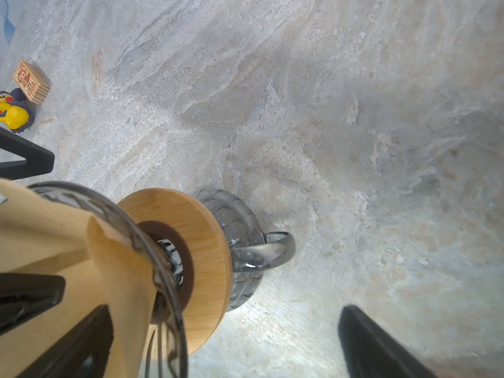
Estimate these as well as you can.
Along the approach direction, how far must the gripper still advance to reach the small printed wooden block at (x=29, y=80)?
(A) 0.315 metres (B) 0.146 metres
A

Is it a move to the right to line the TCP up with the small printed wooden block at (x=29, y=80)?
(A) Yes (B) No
B

